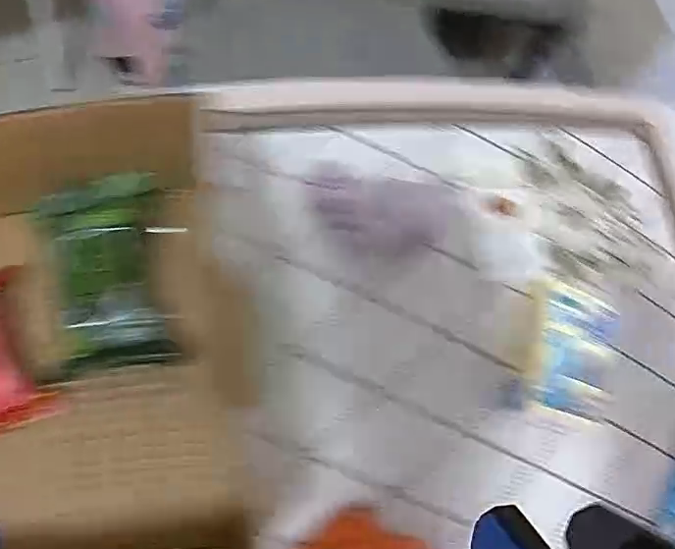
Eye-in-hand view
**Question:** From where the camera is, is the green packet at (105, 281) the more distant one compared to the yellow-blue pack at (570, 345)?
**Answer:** no

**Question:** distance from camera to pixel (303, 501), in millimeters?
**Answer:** It's roughly 359 mm from the lens.

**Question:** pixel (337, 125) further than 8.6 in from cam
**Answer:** yes

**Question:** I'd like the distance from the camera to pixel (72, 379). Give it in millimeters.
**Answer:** 345 mm from the camera.

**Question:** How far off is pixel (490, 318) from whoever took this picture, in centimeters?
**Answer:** Looks like 42.7 cm.

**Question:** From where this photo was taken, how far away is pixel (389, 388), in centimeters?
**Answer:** About 39.5 cm from the camera.

